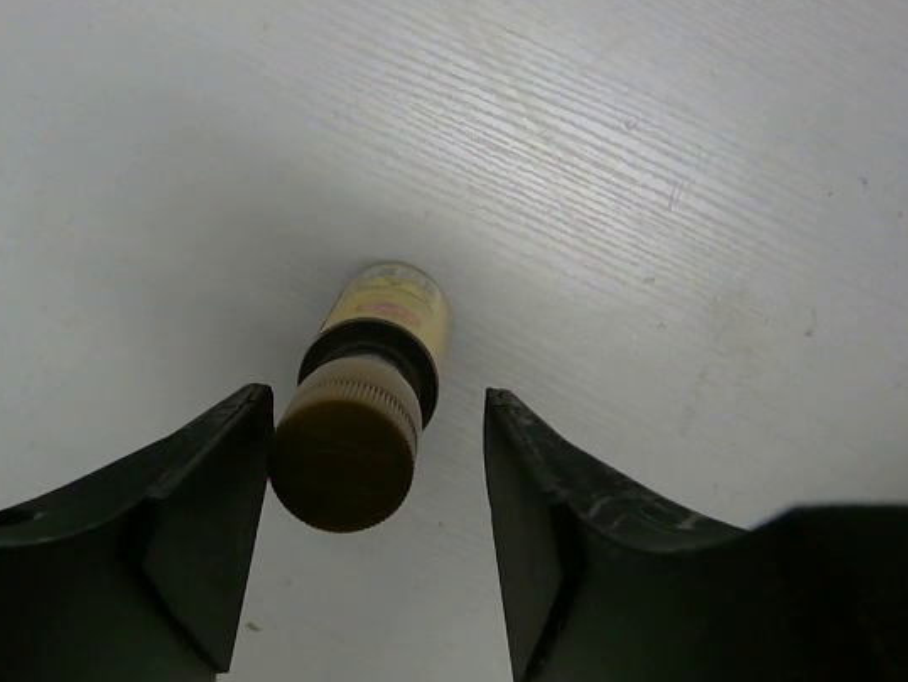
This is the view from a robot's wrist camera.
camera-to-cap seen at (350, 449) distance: 12.4 cm
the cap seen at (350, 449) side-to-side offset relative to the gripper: left 0.4 cm
